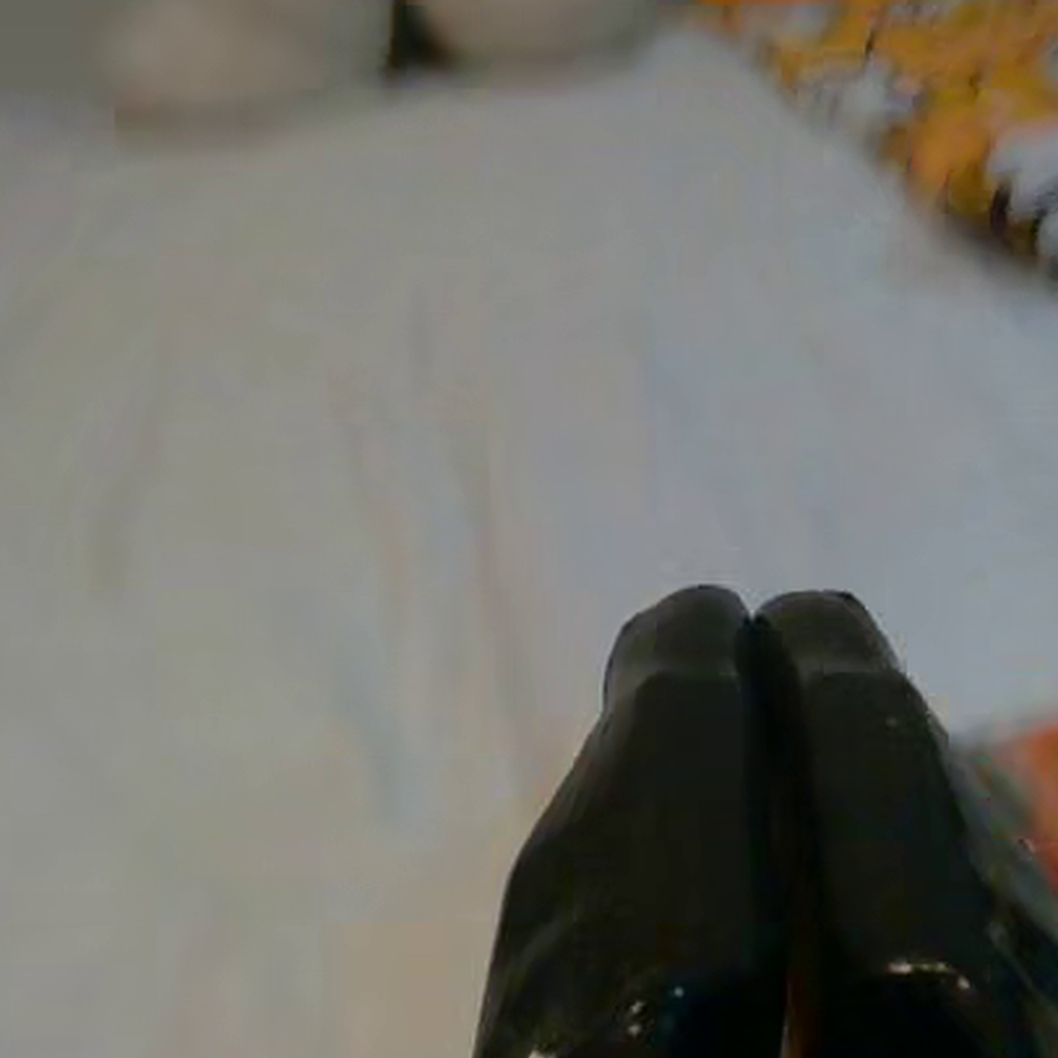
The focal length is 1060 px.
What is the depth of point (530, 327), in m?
0.486
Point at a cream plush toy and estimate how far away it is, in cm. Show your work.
Position in the image: (272, 14)
Edges: (121, 19), (652, 19)
Span in pixels = 652 - 121 = 531 px
Actual span ~ 42.7 cm
Distance = focal length * actual span / span in pixels = 1060 * 42.7 / 531 = 85.2 cm
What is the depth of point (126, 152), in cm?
81.1
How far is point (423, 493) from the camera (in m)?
0.378
